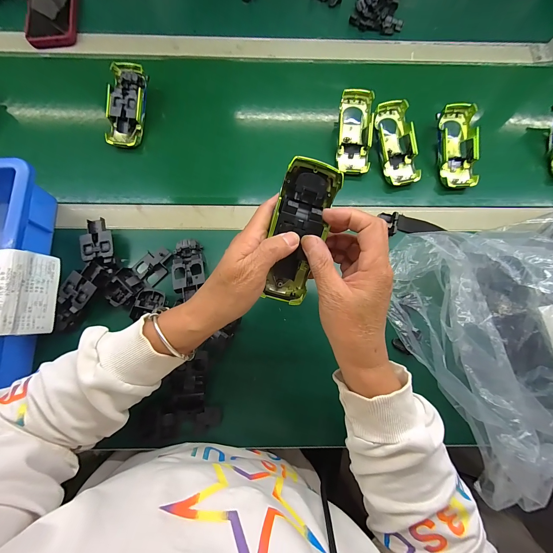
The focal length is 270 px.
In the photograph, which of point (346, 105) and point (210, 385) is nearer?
point (210, 385)

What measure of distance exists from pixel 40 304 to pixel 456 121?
2.248 feet

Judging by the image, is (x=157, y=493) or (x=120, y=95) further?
(x=120, y=95)

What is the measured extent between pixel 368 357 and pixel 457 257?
0.669ft

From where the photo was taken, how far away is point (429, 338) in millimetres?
357

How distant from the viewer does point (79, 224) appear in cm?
41.3

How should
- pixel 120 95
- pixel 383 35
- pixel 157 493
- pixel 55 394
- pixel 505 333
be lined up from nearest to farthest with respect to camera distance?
1. pixel 157 493
2. pixel 55 394
3. pixel 505 333
4. pixel 120 95
5. pixel 383 35

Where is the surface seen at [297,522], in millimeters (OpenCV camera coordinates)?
(18, 205, 221)

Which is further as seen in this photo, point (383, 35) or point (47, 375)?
point (383, 35)

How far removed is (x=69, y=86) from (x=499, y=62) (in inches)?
33.68

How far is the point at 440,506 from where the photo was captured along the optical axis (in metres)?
0.22

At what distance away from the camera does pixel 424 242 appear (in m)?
0.36

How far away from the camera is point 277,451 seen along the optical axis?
0.40 m

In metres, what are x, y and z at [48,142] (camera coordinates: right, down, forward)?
(-0.369, -0.216, 0.430)

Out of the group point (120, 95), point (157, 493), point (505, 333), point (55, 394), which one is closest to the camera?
point (157, 493)

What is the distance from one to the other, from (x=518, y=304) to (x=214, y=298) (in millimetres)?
383

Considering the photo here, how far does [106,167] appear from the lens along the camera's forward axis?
0.44m

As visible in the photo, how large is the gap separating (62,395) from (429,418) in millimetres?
325

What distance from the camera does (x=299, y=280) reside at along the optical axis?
0.27 meters

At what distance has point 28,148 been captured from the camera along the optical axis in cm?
43.2

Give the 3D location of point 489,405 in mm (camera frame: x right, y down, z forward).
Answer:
(232, 141, 289)

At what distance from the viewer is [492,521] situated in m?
0.66

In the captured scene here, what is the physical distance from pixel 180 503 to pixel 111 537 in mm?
51
